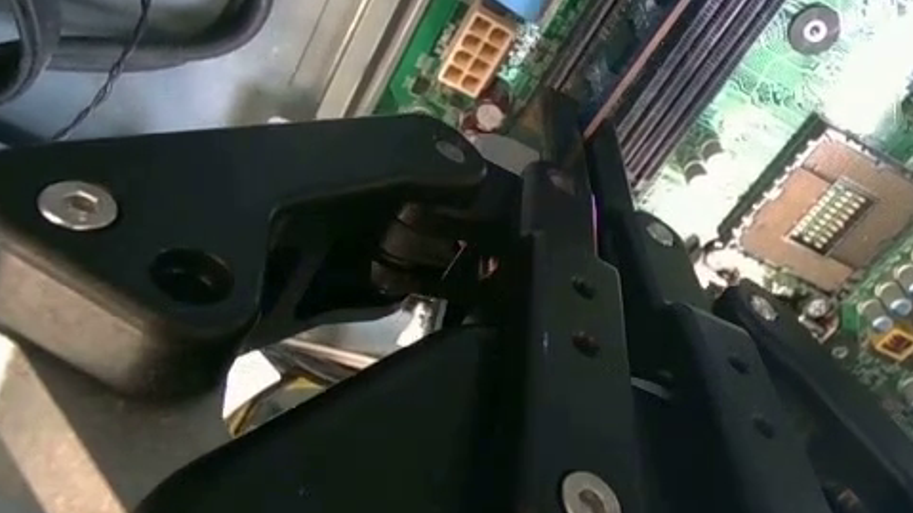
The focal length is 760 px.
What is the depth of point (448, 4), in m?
0.17
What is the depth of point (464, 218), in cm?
10.8
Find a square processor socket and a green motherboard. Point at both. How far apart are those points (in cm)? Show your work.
Square processor socket: at (826, 220), depth ≈ 20.0 cm
Green motherboard: at (906, 145), depth ≈ 19.0 cm
Difference across the image ≈ 2.5 cm
Depth difference = 20.0 - 19.0 = 1.0 cm
Total distance = sqrt(difference across the image^2 + depth difference^2) = sqrt(2.5^2 + 1.0^2) = 2.7 cm
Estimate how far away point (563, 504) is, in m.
0.06
